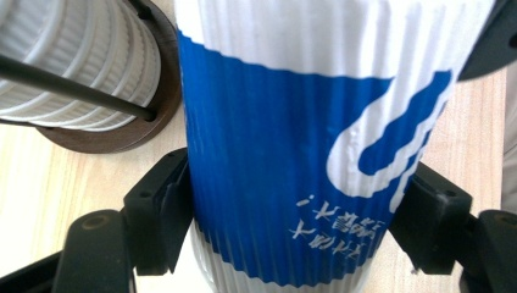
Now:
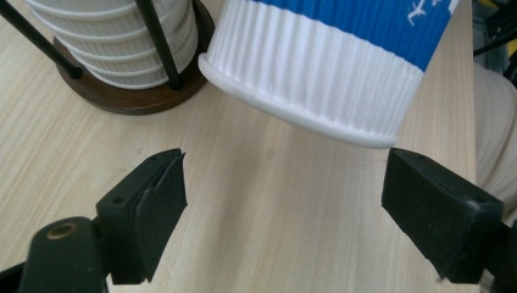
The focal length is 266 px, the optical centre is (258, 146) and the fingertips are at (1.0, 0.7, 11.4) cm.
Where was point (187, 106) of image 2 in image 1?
[167, 132]
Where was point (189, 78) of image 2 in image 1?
[160, 104]
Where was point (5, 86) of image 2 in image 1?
out of view
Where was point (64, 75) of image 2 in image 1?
[38, 128]
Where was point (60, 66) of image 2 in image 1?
[33, 126]
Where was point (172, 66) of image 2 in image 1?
[133, 106]
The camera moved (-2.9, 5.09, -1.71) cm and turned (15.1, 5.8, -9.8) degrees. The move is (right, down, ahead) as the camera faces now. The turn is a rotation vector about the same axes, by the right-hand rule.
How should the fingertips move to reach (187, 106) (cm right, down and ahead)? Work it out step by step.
In image 1: (167, 132)
Lens distortion: small
Corrected for the turn = (167, 132) rotated by (-15.1, -5.8, 9.8) degrees = (132, 185)
Shift in y = 185 - 106 = 79 px
Pixels from centre = 185 - 146 = 39 px
Depth = (focal length * move down - pixels from centre * move ahead) / shift = (266 * 5.09 - 39 * (-1.71)) / 79 = (1353.94 - (-66.69)) / 79 = 1420.63 / 79 = 18.0 cm
Right of the camera = (x - centre x) * depth / focal length = (187 - 258) * 18.0 / 266 = -4.8 cm
Down from the camera = (y - centre y) * depth / focal length = (106 - 146) * 18.0 / 266 = -2.7 cm
From the fingertips = (right, down, depth) - fingertips = (-4.8, -2.7, 18.0) - (1.0, 0.7, 11.4) = (-5.8, -3.4, 6.6) cm
Between the fingers? no
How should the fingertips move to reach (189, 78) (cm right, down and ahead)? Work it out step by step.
In image 1: (160, 104)
Lens distortion: small
Corrected for the turn = (160, 104) rotated by (-15.1, -5.8, 9.8) degrees = (133, 155)
Shift in y = 155 - 78 = 77 px
Pixels from centre = 155 - 146 = 9 px
Depth = (focal length * move down - pixels from centre * move ahead) / shift = (266 * 5.09 - 9 * (-1.71)) / 77 = (1353.94 - (-15.39)) / 77 = 1369.33 / 77 = 17.8 cm
Right of the camera = (x - centre x) * depth / focal length = (189 - 258) * 17.8 / 266 = -4.6 cm
Down from the camera = (y - centre y) * depth / focal length = (78 - 146) * 17.8 / 266 = -4.6 cm
From the fingertips = (right, down, depth) - fingertips = (-4.6, -4.6, 17.8) - (1.0, 0.7, 11.4) = (-5.6, -5.3, 6.4) cm
Between the fingers? no
